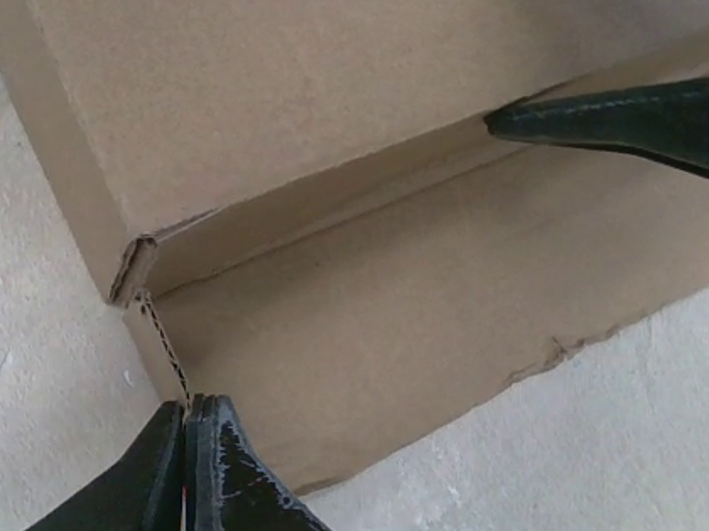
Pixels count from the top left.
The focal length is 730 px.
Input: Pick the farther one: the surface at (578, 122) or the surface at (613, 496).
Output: The surface at (613, 496)
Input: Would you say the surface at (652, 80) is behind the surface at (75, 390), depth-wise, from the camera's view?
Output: Yes
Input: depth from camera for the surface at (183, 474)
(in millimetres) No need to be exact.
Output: 102mm
